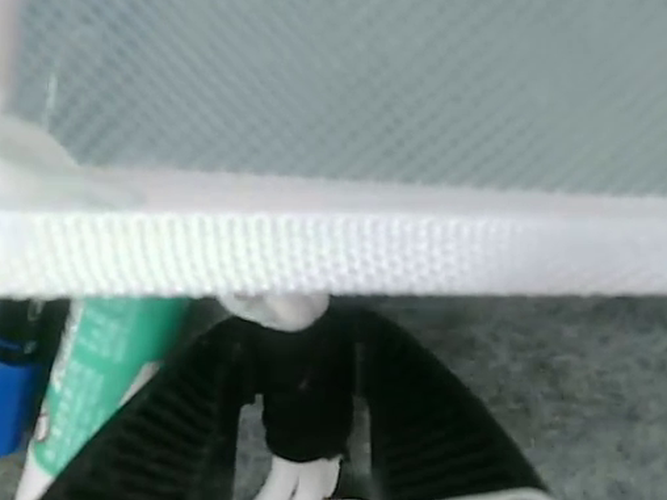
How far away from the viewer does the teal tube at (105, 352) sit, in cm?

10.8 cm

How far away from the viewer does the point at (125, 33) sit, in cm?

9.7 cm

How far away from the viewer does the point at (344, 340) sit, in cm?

11.7 cm

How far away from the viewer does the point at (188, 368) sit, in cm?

10.5 cm

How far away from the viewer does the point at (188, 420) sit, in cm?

9.4 cm

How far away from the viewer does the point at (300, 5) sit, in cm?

9.4 cm

